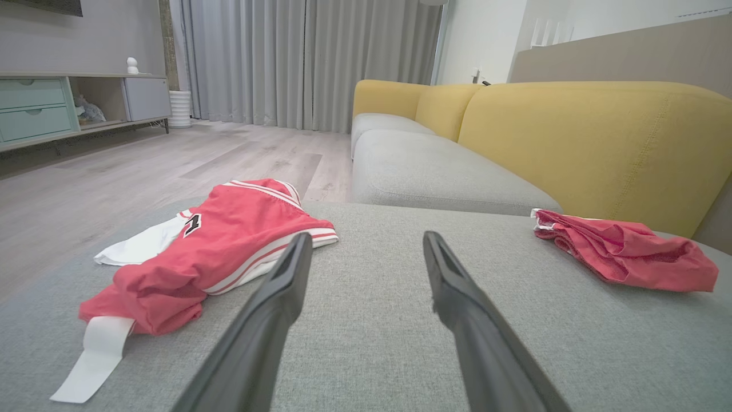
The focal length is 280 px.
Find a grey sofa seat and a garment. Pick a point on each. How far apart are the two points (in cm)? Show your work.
Grey sofa seat: at (418, 170), depth ~ 80.4 cm
Garment: at (237, 232), depth ~ 27.6 cm
Offset across the image ~ 31.6 cm
Depth offset = 80.4 - 27.6 = 52.8 cm
Total distance = sqrt(offset across the image**2 + depth offset**2) = sqrt(31.6**2 + 52.8**2) = 61.5 cm
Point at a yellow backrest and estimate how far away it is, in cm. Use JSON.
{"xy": [619, 145], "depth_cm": 67.2}
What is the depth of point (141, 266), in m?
0.190
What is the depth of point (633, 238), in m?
0.291
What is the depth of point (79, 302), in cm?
23.4
